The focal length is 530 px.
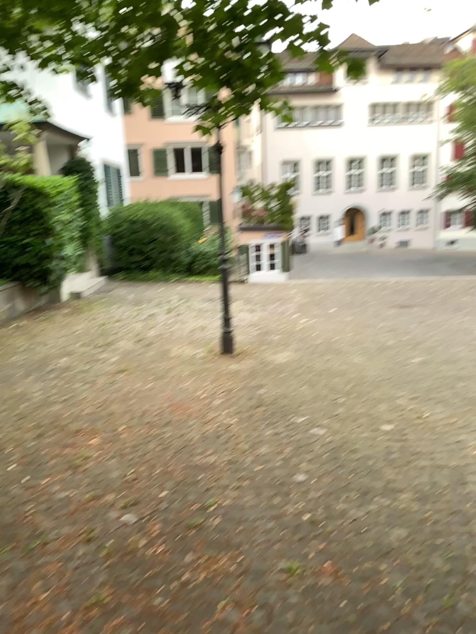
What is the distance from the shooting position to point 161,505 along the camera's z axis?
9.81 ft

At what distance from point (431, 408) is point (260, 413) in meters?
1.45

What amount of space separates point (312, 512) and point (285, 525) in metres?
0.20

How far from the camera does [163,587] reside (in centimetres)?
229

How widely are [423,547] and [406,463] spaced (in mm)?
968

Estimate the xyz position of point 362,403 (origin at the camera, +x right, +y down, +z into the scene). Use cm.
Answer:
(108, 78, 465)

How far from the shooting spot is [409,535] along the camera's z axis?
104 inches

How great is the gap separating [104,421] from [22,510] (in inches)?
55.3

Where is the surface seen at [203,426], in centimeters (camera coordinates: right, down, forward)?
(-28, 88, 421)

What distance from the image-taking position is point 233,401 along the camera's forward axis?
189 inches

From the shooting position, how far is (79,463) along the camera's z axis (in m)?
3.57

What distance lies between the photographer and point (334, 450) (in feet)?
12.1

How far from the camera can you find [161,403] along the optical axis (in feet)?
15.7

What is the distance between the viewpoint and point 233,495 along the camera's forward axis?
10.1 ft

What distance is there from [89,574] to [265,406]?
8.11 feet

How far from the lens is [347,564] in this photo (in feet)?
7.91

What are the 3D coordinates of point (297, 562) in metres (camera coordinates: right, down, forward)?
(0.27, 1.14, 2.44)
